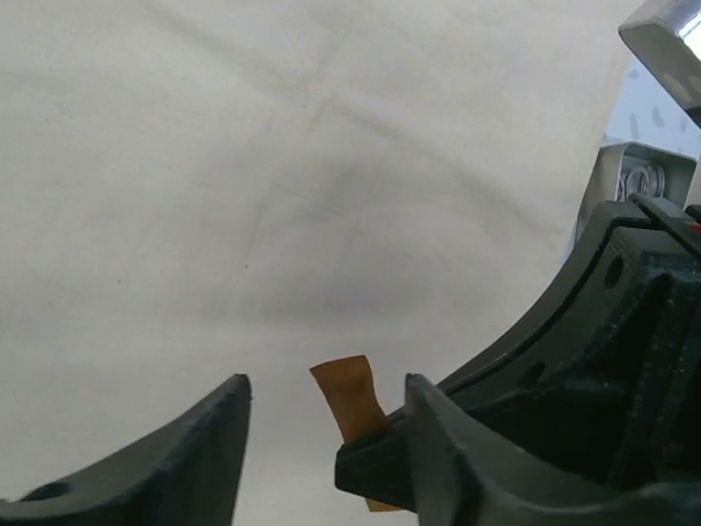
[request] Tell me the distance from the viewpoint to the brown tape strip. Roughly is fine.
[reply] Around 6 in.
